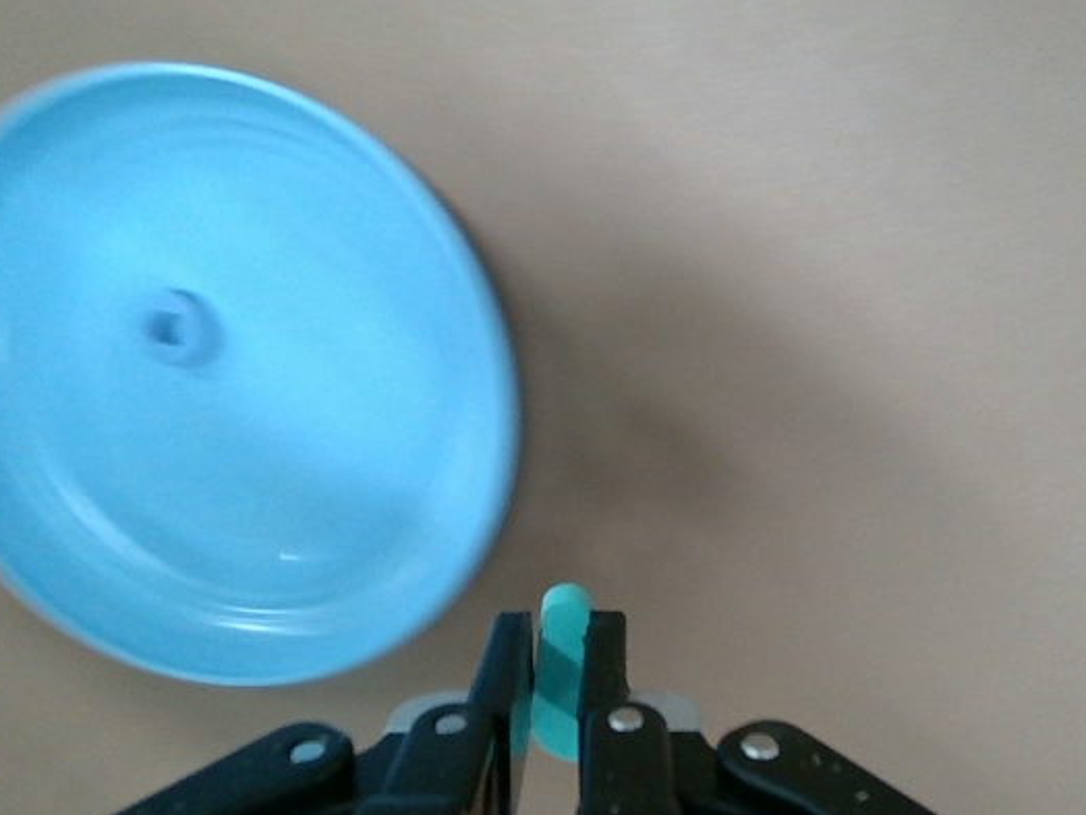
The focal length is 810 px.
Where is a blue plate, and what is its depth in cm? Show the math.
Pixel: (231, 397)
Opposite edges: (227, 71), (227, 683)
Size in the image = 683 - 71 = 612 px
Actual size ≈ 19.5 cm
Depth = focal length * actual size / size in the image = 810 * 19.5 / 612 = 25.8 cm
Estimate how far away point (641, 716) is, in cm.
11.8
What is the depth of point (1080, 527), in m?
0.25
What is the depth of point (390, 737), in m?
0.12
